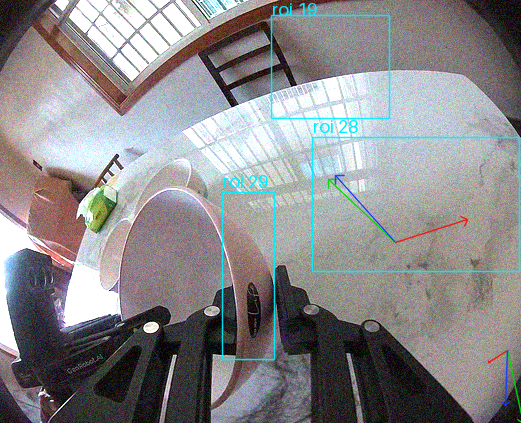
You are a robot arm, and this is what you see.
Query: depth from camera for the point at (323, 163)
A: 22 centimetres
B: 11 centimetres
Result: A
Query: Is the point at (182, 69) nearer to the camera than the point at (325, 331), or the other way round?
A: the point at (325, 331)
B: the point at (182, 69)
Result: A
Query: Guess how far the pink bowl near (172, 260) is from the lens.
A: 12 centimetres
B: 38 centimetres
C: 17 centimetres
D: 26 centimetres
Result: C
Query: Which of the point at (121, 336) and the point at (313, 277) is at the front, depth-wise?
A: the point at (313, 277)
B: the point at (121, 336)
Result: B
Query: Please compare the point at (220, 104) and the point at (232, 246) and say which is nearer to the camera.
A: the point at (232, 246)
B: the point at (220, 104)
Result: A
